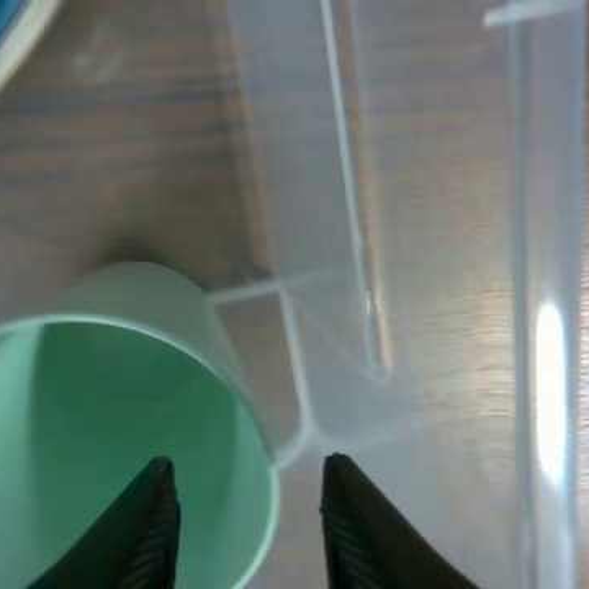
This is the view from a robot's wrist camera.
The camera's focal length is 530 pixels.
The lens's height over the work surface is 7.2 inches.
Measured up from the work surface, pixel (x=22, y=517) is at 2.7 inches.
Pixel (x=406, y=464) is 0.0 inches above the work surface.
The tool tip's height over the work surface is 4.0 inches.
